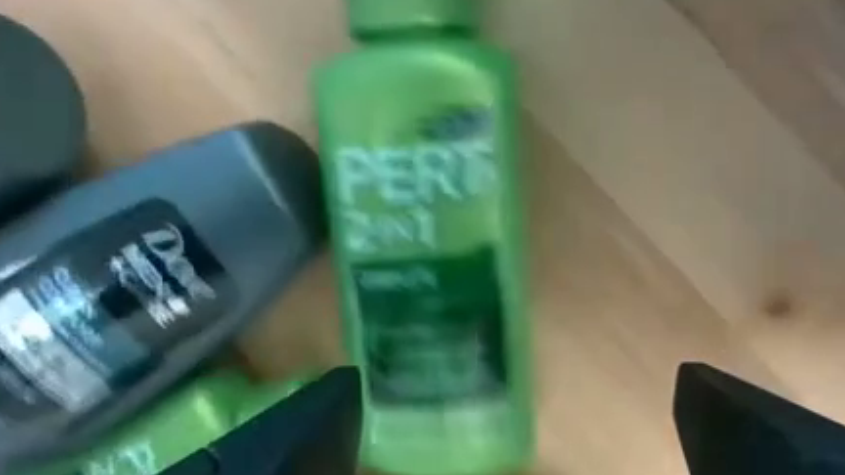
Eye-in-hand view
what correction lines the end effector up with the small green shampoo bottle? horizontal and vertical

left 2.0 centimeters, then up 2.4 centimeters

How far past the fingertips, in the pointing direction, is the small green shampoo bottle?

0.9 centimeters

